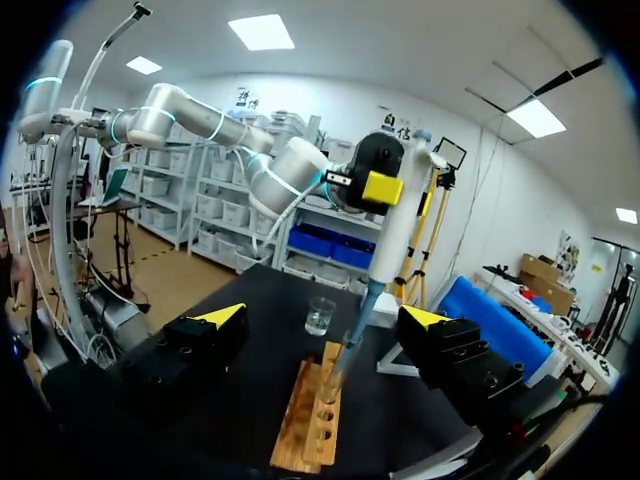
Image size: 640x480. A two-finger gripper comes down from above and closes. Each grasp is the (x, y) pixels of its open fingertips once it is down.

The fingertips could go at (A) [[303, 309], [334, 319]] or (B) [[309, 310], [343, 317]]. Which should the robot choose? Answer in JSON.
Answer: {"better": "A", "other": "finger_hits_object"}

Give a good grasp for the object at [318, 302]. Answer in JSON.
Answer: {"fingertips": [[302, 308], [336, 317]]}

